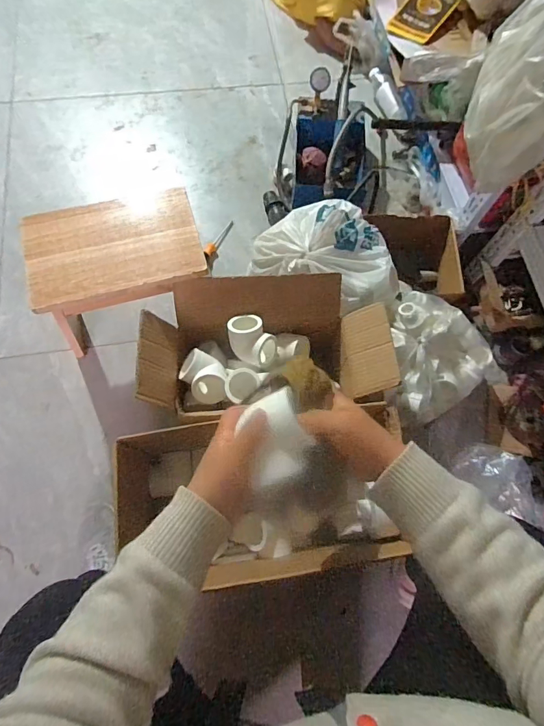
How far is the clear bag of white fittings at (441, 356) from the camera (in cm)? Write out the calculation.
Edge pixels: (405, 286), (405, 426)
True span ≈ 29.6 cm
Apparent span = 426 − 286 = 140 px
Focal length ≈ 400 px
Depth = focal length × true span / apparent span = 400 × 29.6 / 140 = 84.6 cm
